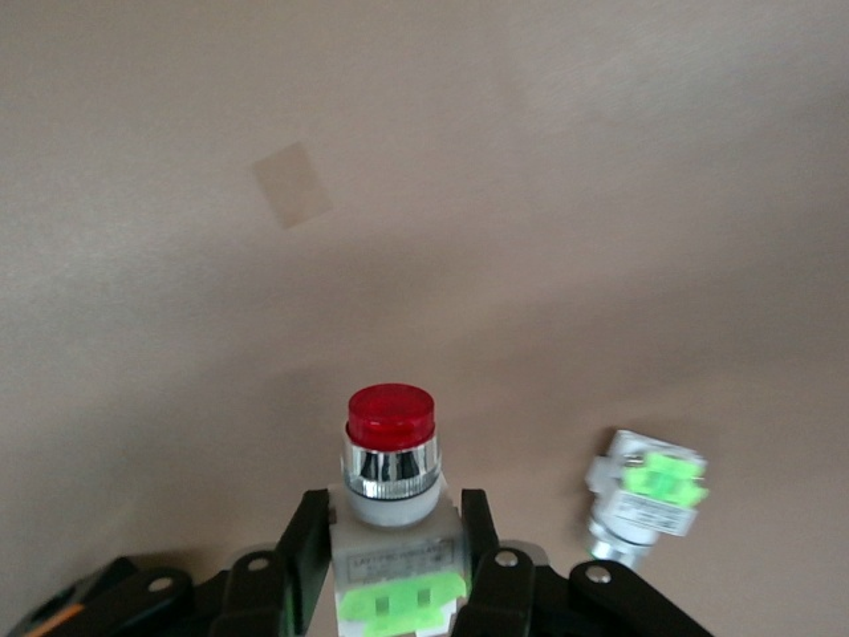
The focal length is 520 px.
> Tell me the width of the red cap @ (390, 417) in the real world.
2.2 centimeters.
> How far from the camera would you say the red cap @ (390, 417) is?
13.5 centimeters.
